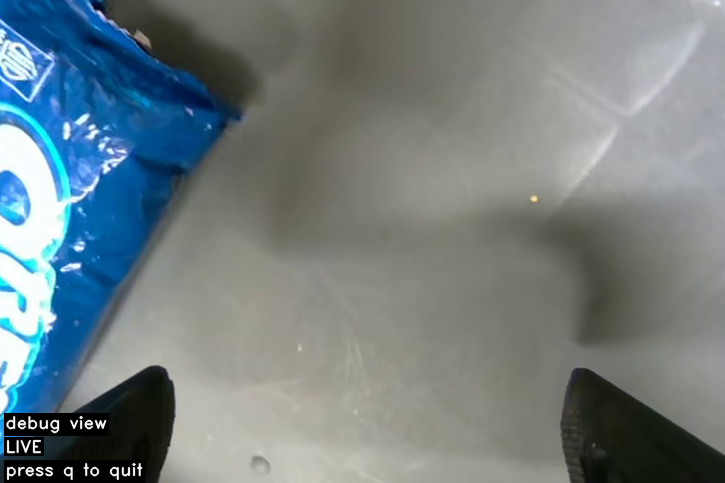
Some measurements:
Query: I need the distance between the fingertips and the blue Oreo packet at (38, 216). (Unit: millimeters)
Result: About 85 millimeters.
